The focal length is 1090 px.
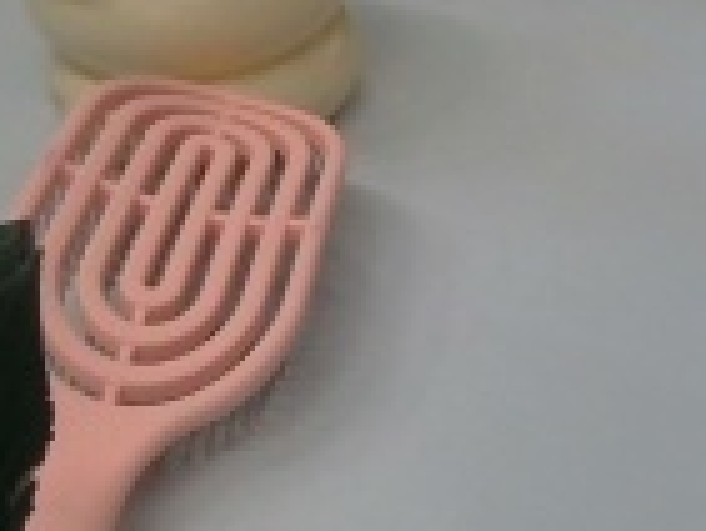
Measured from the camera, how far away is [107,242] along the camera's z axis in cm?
25.0

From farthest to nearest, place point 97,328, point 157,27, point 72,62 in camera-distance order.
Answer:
point 72,62, point 157,27, point 97,328

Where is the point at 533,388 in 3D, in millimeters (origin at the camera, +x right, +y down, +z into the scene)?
(43, 29, 260)

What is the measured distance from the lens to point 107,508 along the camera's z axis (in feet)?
0.71

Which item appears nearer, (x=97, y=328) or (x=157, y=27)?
(x=97, y=328)

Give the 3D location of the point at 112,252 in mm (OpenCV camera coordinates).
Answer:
(-55, -3, 252)

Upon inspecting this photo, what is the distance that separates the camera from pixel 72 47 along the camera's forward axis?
32.2cm

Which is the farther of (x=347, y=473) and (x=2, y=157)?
(x=2, y=157)

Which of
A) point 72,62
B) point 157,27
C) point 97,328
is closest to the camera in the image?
point 97,328

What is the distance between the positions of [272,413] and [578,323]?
80 millimetres

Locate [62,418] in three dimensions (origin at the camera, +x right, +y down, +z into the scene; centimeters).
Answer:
(-6.0, 3.2, 22.7)

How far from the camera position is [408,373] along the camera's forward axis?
10.51 inches

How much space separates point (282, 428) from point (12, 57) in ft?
0.74

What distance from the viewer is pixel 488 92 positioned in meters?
0.36

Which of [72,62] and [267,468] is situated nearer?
[267,468]

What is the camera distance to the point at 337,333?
27.9 centimetres

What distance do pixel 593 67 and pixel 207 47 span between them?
139 millimetres

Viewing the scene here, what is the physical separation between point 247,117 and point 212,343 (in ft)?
0.28

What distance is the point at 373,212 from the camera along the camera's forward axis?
31.8cm

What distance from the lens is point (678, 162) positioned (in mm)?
326

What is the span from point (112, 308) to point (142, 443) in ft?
0.11

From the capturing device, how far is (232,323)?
9.46 inches

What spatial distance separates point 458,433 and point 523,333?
0.120ft
